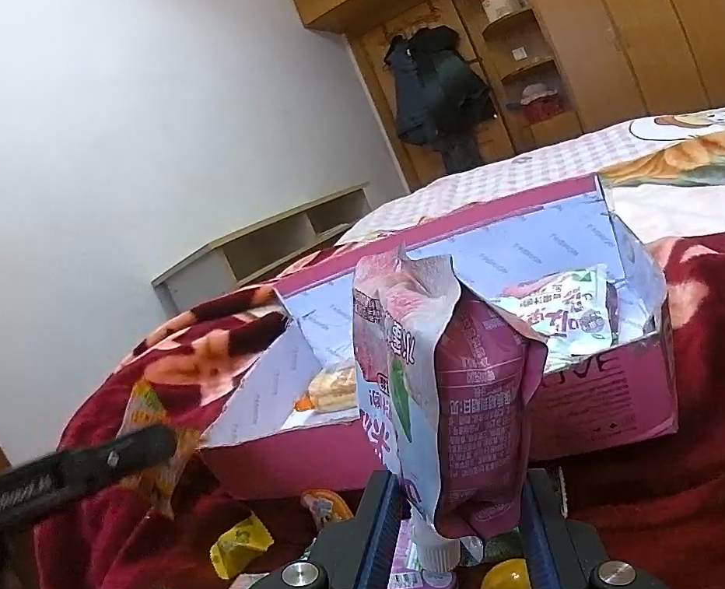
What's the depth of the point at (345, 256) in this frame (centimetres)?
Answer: 37.3
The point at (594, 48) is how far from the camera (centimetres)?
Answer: 232.6
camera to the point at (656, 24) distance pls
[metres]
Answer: 2.085
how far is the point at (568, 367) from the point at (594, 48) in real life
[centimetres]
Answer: 290.3
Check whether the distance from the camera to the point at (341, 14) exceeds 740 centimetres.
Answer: No
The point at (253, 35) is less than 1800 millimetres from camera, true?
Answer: No
